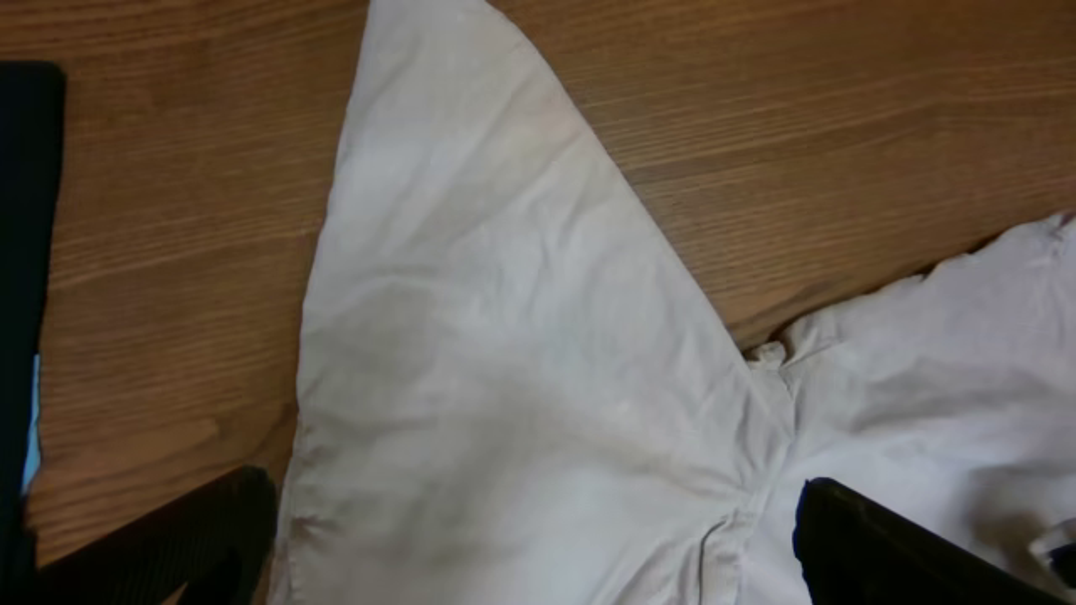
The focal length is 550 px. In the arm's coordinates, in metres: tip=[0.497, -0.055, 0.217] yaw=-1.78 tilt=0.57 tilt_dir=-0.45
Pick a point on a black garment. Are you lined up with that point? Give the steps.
Black garment: at (31, 81)
Spot straight below the gripper: (479, 400)
Gap right in the picture: about -0.238 m
Gap up in the picture: about 0.166 m
Picture right, in the arm's axes = (cos(yaw), sin(yaw)) = (cos(-1.78), sin(-1.78)) = (-0.208, -0.978)
Picture up, in the arm's axes = (-sin(yaw), cos(yaw)) = (0.978, -0.208)
Move = gap right * picture right + gap up * picture up = -0.238 * (-0.208, -0.978) + 0.166 * (0.978, -0.208) = (0.212, 0.198) m
Target = tip + move = (0.497, -0.055) + (0.212, 0.198) = (0.709, 0.143) m
Length of the move = sqrt(0.212^2 + 0.198^2) = 0.290 m
Lined up (within 0.02 m)? 0.290 >= 0.02, so no
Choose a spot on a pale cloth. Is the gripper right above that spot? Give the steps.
Pale cloth: at (559, 459)
Spot straight below the gripper: (479, 400)
Gap right in the picture: about 0.046 m
Gap up in the picture: about -0.033 m
Picture right, in the arm's axes = (cos(yaw), sin(yaw)) = (cos(-1.78), sin(-1.78)) = (-0.208, -0.978)
Picture up, in the arm's axes = (-sin(yaw), cos(yaw)) = (0.978, -0.208)
Move = gap right * picture right + gap up * picture up = 0.046 * (-0.208, -0.978) + (-0.033) * (0.978, -0.208) = (-0.042, -0.038) m
Target = tip + move = (0.497, -0.055) + (-0.042, -0.038) = (0.455, -0.093) m
Length of the move = sqrt((-0.042)^2 + (-0.038)^2) = 0.057 m
Lined up (within 0.02 m)? 0.057 >= 0.02, so no
